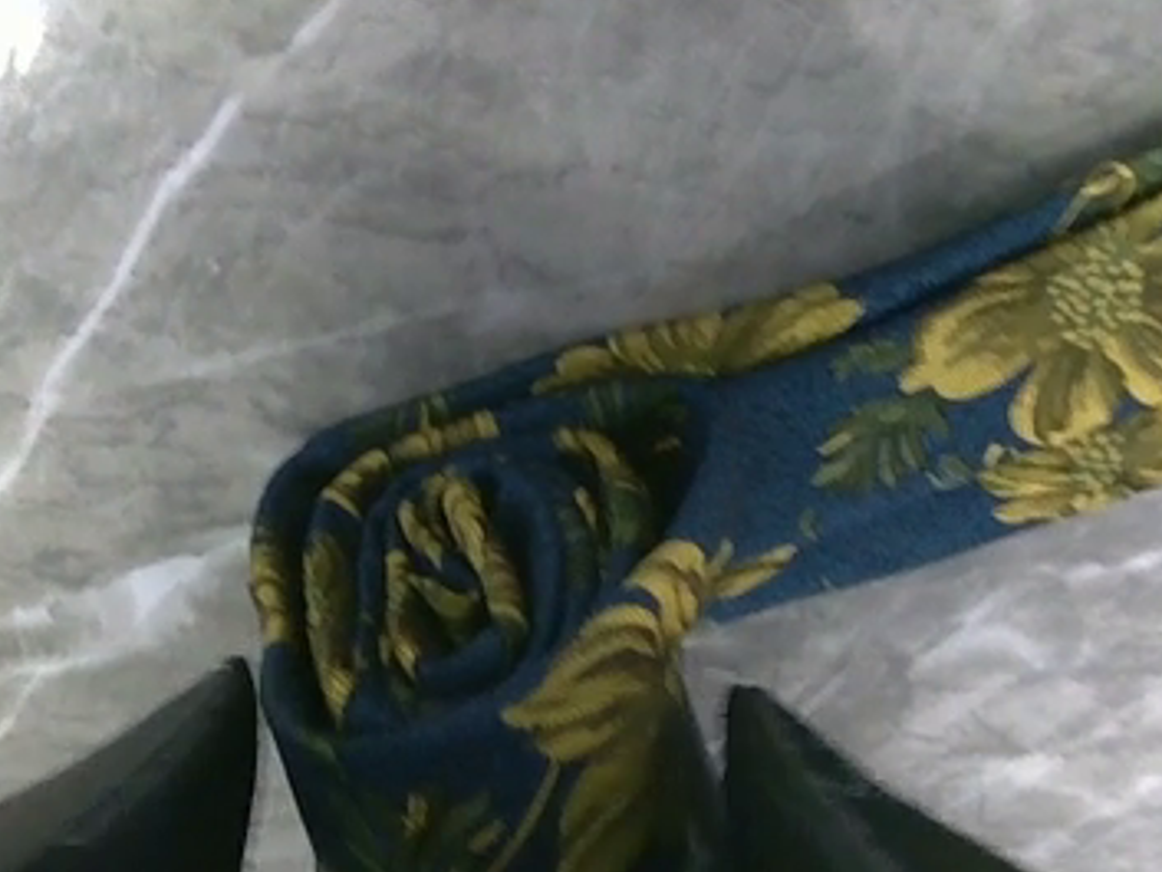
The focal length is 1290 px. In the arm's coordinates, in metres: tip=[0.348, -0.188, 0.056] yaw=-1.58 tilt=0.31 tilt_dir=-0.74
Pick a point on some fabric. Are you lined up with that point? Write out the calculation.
Fabric: pixel (492, 557)
Going straight down, the gripper lands at: (491, 704)
Offset right in the picture ≈ 0.001 m
Offset up in the picture ≈ 0.019 m
Picture right, in the arm's axes = (cos(yaw), sin(yaw)) = (cos(-1.58), sin(-1.58)) = (-0.009, -1.000)
Picture up, in the arm's axes = (-sin(yaw), cos(yaw)) = (1.000, -0.009)
Move = offset right × picture right + offset up × picture up = 0.001 × (-0.009, -1.000) + 0.019 × (1.000, -0.009) = (0.019, -0.001) m
New position = tip + move = (0.348, -0.188) + (0.019, -0.001) = (0.367, -0.189) m
Length of the move = √(0.019² + (-0.001)²) = 0.019 m
Lined up (within 0.02 m)? 0.019 < 0.02, so yes
